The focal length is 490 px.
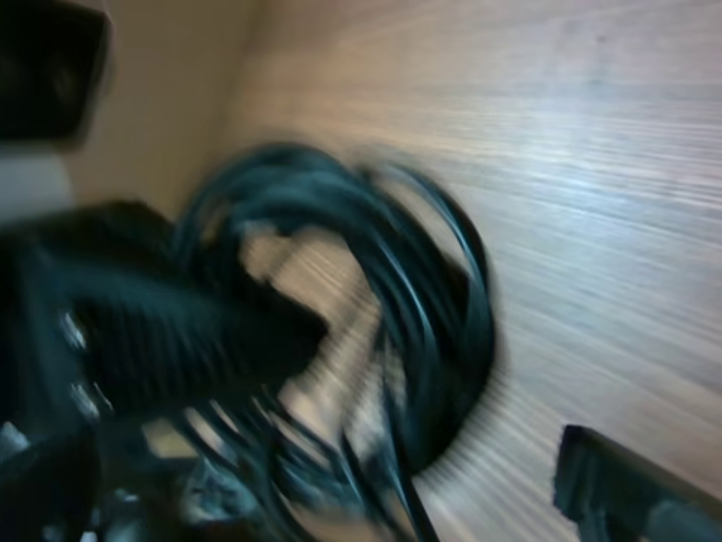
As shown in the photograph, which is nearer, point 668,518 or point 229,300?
point 668,518

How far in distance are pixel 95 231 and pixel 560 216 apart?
0.256 meters

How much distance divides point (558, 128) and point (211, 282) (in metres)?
0.262

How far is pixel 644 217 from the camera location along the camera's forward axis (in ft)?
0.857

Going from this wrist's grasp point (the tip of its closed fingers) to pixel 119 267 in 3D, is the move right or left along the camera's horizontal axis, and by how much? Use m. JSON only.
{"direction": "left", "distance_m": 0.055}

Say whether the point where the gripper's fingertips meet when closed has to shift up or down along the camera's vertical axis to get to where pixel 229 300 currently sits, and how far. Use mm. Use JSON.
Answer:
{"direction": "up", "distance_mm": 27}

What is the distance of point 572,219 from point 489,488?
16.8 centimetres

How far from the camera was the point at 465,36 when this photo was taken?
1.290ft

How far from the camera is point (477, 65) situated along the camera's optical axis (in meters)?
0.376

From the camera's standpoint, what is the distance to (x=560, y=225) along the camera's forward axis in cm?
29.7

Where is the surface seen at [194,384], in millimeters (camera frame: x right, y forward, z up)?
(-45, 128, -30)

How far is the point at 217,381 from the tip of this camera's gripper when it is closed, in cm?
4.7

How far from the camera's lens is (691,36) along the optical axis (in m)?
0.261

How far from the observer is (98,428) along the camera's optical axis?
0.418 feet

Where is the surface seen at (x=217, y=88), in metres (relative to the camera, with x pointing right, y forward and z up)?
(-0.241, 0.800, 0.306)

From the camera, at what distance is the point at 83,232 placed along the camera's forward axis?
0.419 feet

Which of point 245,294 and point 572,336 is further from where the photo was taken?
point 572,336

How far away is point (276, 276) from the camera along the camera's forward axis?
1.829ft

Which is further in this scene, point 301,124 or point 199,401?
point 301,124

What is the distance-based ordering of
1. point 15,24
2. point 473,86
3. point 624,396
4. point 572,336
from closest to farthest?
point 15,24 → point 624,396 → point 572,336 → point 473,86

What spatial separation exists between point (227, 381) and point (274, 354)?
15 mm

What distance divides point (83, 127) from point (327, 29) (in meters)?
0.506

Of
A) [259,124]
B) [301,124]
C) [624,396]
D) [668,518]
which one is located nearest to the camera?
[668,518]

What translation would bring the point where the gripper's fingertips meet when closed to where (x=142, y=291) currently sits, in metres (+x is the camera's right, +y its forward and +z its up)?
(-0.050, 0.025, 0.030)

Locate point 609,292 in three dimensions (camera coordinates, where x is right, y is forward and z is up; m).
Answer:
(0.132, 0.267, -0.012)

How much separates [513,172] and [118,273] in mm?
275

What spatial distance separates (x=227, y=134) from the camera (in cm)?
78.1
